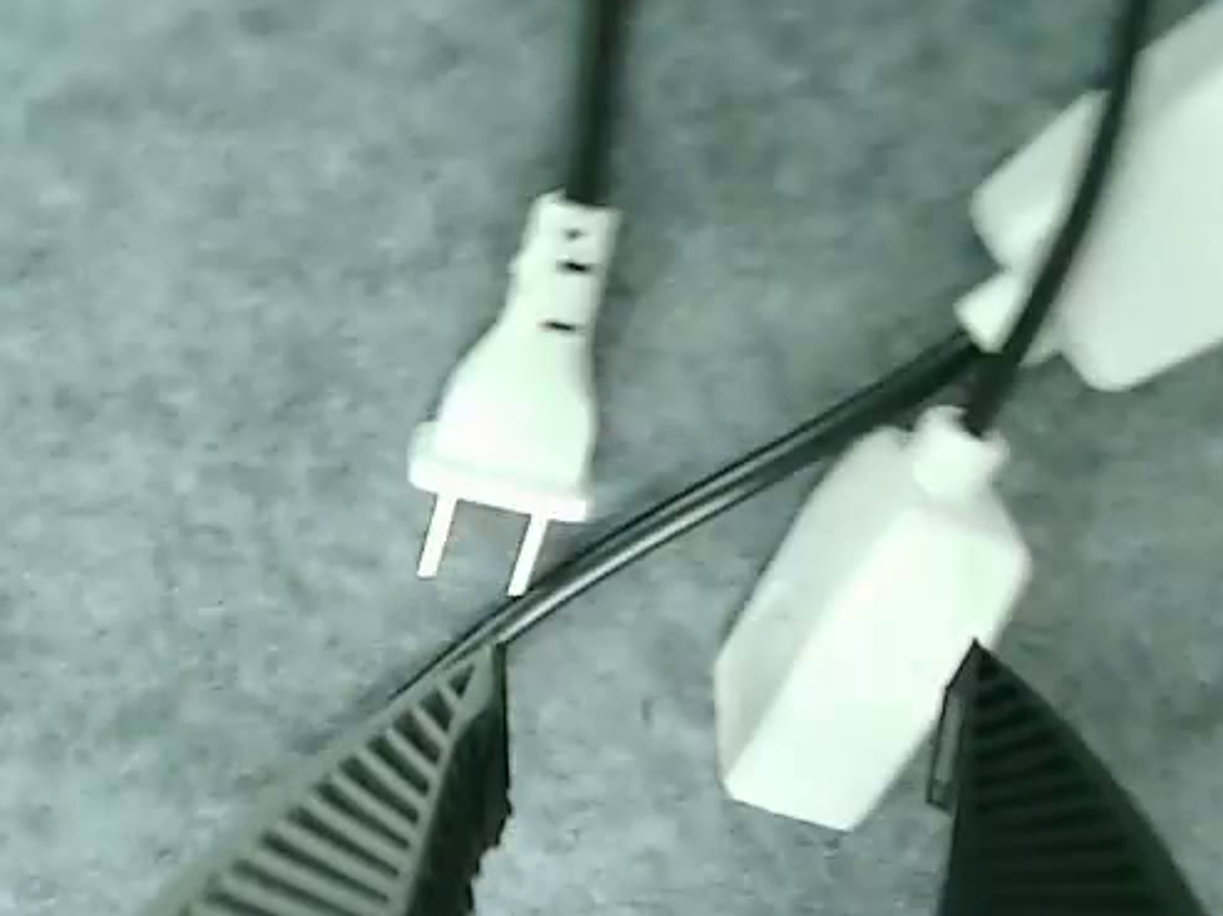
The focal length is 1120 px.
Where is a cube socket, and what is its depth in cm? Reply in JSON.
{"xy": [1219, 142], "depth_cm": 12.2}
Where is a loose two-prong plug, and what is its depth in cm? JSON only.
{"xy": [507, 415], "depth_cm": 14.4}
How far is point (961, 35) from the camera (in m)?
0.135
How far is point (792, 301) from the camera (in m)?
0.148
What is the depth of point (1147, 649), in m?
0.179
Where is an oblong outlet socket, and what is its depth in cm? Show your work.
Location: (871, 626)
Edges: (756, 805), (983, 441)
Apparent size = sqrt((983 - 756)**2 + (805 - 441)**2) = 429 px
True size ~ 5.8 cm
Distance from the camera = focal length * true size / apparent size = 1120 * 5.8 / 429 = 15.1 cm
